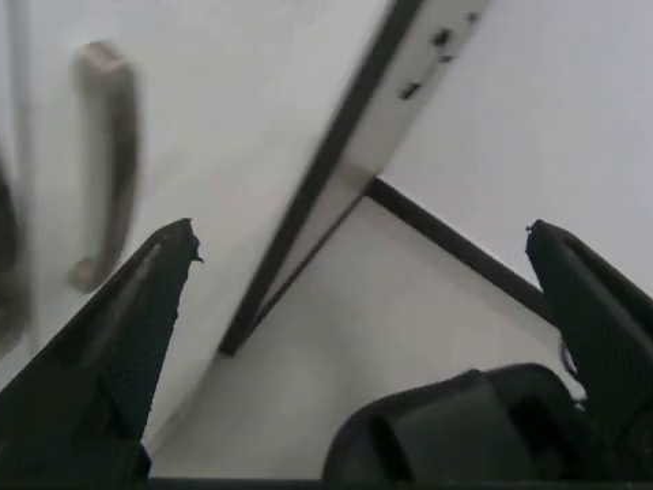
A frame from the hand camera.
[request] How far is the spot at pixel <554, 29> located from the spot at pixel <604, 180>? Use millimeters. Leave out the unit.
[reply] 341
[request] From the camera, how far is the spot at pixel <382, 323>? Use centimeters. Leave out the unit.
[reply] 99.2
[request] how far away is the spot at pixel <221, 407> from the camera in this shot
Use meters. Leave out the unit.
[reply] 0.742
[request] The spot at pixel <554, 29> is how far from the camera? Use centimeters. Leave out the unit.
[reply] 84.9
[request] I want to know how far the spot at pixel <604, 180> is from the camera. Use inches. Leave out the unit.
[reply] 37.7
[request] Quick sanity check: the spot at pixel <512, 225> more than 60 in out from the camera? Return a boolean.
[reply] False
